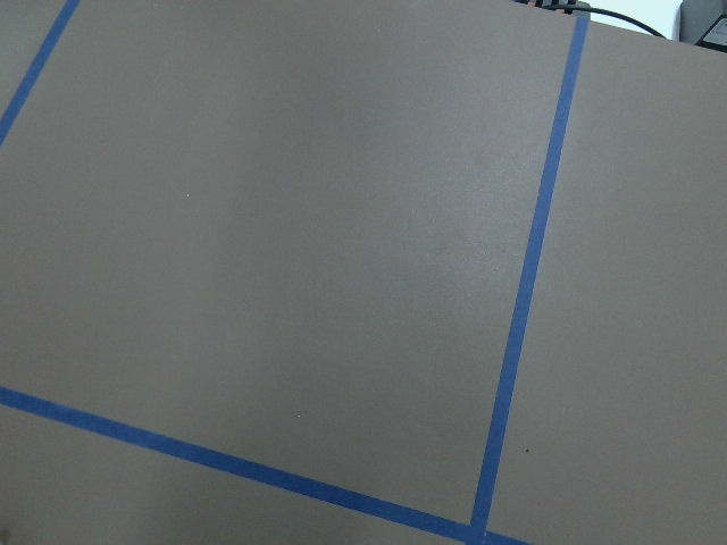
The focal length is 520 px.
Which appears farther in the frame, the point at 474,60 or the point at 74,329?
the point at 474,60

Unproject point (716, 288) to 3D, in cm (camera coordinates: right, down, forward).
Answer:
(24.7, 1.3, 36.6)

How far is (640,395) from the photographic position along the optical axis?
344mm

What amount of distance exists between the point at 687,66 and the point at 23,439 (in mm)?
553

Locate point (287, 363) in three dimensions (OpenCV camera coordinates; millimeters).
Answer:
(-50, 61, 344)

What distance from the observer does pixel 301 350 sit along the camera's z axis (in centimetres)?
34.7

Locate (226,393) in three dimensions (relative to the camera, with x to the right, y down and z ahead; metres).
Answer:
(-0.088, 0.079, 0.338)

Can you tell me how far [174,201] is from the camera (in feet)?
1.231

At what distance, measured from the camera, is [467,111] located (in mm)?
403

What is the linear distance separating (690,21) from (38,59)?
593 millimetres

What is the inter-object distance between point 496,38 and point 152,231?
0.307 metres

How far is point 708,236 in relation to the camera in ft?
1.240

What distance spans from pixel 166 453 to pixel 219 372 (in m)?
0.058

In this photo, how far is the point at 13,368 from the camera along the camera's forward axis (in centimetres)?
33.9

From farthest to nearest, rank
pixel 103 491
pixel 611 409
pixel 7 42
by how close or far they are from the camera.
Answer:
pixel 7 42 > pixel 611 409 > pixel 103 491

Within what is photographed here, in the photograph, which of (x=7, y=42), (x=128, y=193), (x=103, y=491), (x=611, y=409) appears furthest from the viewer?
(x=7, y=42)

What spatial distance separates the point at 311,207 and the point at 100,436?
0.203 meters

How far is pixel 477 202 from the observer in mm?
381

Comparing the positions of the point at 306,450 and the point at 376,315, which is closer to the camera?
the point at 306,450

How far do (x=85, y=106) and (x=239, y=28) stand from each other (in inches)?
5.22

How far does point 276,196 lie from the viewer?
37.8 cm

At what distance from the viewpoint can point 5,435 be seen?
0.327 m

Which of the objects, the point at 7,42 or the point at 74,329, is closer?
the point at 74,329
